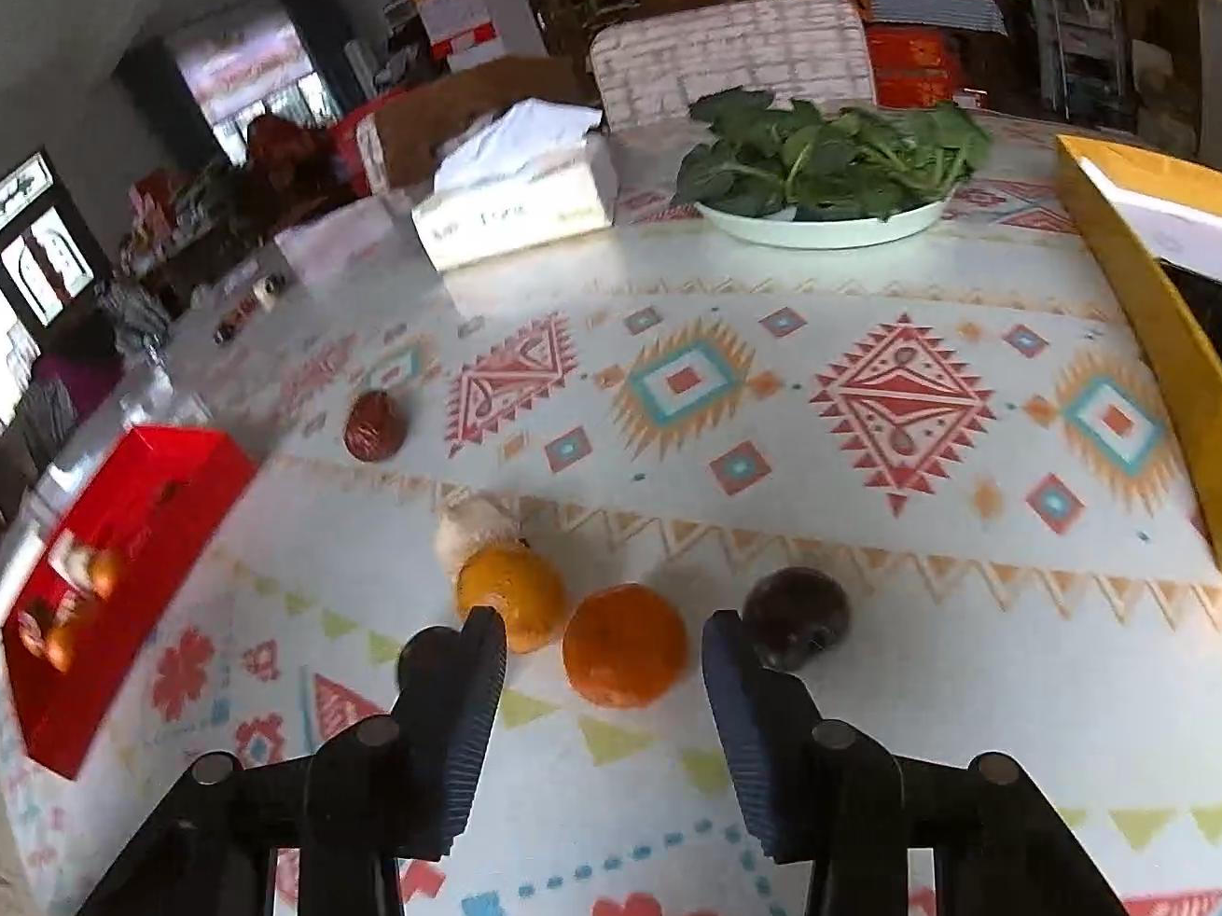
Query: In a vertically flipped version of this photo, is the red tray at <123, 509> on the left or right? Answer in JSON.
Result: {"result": "left"}
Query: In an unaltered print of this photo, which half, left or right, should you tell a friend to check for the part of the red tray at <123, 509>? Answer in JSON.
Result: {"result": "left"}
